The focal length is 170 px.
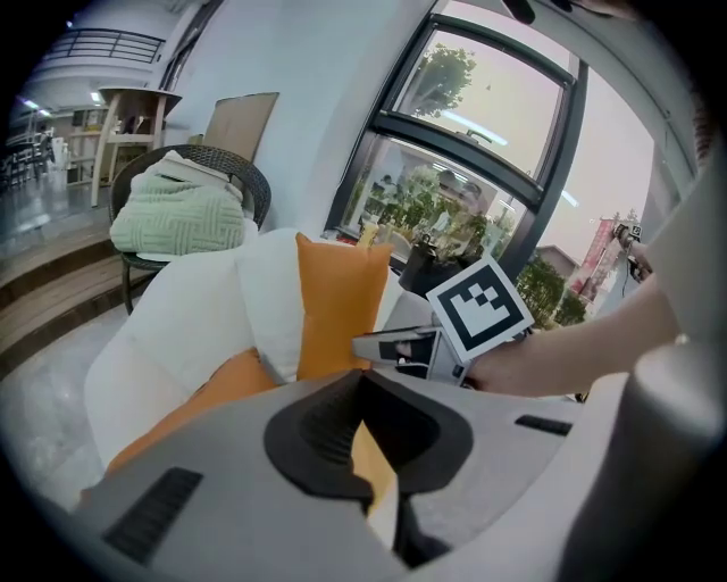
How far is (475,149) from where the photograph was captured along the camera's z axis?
56.4 cm

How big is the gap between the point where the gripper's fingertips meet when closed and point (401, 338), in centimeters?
6.6

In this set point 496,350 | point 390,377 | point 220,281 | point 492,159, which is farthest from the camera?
point 492,159

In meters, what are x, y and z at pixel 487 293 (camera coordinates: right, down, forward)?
(0.098, 0.007, 0.115)

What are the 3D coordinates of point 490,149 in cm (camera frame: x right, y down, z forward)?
(59.8, -63.3, 55.8)

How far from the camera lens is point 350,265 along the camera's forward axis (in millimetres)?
297

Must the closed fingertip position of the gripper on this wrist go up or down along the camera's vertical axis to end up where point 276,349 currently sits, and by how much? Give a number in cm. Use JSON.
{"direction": "down", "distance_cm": 9.8}

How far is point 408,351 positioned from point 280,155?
2.723 ft

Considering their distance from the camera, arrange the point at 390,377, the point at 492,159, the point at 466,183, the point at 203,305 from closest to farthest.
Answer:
the point at 390,377 → the point at 203,305 → the point at 492,159 → the point at 466,183

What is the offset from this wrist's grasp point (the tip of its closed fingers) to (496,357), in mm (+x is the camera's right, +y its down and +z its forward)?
(108, 9, 9)

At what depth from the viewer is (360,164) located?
792 millimetres

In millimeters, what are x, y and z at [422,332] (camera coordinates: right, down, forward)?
(57, 44, 153)

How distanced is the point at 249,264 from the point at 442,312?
1.266 ft

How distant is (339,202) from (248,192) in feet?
1.458

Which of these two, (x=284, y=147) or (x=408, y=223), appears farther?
(x=408, y=223)

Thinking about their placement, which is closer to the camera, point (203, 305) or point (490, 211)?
point (203, 305)

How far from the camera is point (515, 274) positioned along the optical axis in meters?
0.660

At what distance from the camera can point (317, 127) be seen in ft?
1.602

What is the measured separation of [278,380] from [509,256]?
104.0 cm

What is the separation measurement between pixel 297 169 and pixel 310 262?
520mm

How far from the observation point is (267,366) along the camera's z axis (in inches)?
14.22

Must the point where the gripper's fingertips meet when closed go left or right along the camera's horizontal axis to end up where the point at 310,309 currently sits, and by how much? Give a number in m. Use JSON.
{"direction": "left", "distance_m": 0.102}

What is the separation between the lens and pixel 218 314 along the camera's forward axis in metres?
0.280

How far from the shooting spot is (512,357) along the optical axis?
0.111 metres

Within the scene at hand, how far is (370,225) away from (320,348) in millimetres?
531

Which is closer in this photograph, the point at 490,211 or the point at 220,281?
the point at 220,281

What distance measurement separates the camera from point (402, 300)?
0.504m
